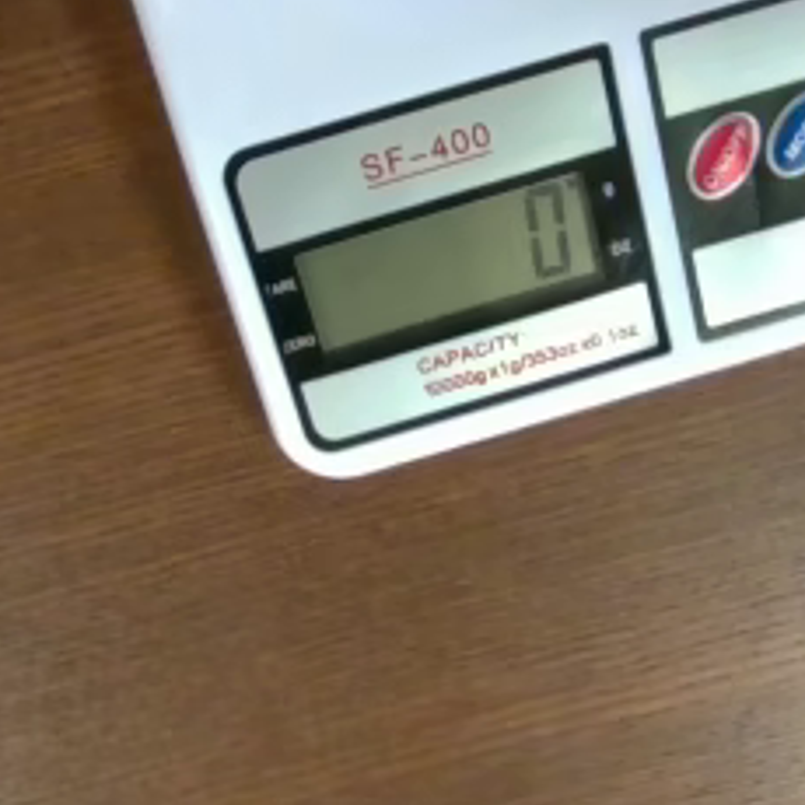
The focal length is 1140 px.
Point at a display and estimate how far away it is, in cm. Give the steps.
Position in the image: (502, 246)
Endpoints: (306, 300), (593, 224)
Size in pixels = √((593 − 306)² + (300 − 224)²) = 297 px
Actual size ≈ 5.2 cm
Distance from the camera = focal length × actual size / size in pixels = 1140 × 5.2 / 297 = 20.0 cm
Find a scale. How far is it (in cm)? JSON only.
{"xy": [610, 47], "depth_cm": 19.1}
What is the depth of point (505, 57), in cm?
19.0
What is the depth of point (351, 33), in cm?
18.7
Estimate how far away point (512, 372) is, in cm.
20.7
